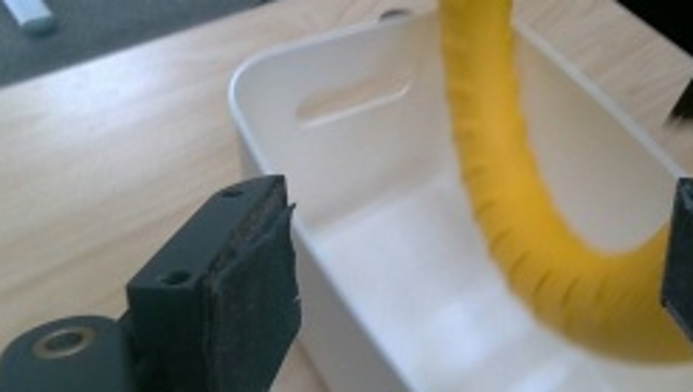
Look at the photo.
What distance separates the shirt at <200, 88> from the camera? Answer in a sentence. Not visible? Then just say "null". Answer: null
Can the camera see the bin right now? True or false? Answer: true
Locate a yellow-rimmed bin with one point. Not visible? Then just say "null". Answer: null
